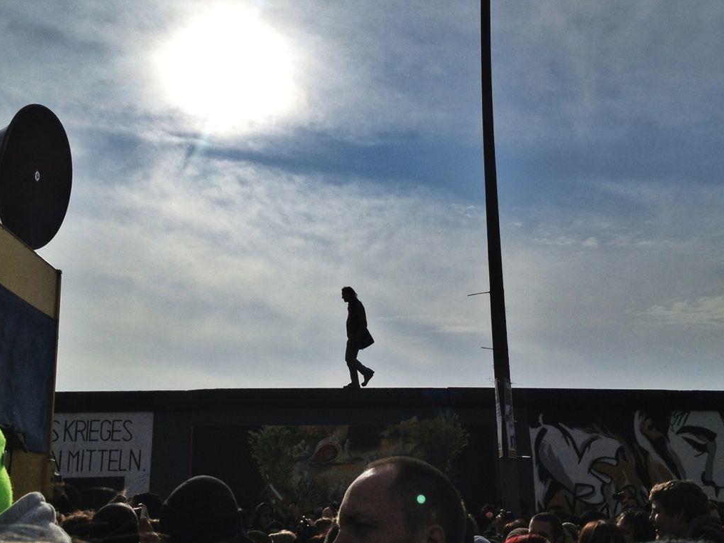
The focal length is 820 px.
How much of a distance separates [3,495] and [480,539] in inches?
208

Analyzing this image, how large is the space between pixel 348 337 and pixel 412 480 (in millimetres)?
12973

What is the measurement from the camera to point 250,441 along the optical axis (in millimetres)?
15981

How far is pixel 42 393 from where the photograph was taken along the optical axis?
4.42 meters

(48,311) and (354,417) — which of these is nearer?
(48,311)

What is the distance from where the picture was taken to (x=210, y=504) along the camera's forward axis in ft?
12.4

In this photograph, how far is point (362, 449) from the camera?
52.9 feet

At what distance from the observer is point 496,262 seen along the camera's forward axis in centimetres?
1091

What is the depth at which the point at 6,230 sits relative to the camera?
4068 mm

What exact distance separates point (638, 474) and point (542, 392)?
2.69 metres

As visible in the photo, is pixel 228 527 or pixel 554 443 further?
pixel 554 443

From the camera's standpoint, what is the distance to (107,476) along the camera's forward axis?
16210 millimetres

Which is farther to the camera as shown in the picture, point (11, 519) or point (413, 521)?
point (413, 521)

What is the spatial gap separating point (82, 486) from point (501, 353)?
10.3 metres

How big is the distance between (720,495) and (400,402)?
7342 mm

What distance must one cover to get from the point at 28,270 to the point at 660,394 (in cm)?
1597

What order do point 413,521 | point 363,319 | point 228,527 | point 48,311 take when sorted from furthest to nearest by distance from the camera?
1. point 363,319
2. point 48,311
3. point 228,527
4. point 413,521

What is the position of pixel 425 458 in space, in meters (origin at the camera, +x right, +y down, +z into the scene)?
(1.23, 3.66, 15.97)

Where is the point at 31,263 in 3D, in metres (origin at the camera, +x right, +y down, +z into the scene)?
(-1.77, -0.04, 4.31)

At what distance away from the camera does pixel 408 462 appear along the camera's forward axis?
293cm

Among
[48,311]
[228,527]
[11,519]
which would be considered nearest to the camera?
[11,519]

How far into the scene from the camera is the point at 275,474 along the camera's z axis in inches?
627

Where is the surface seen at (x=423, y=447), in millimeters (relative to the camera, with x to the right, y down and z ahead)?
(1209, 3488, 16226)
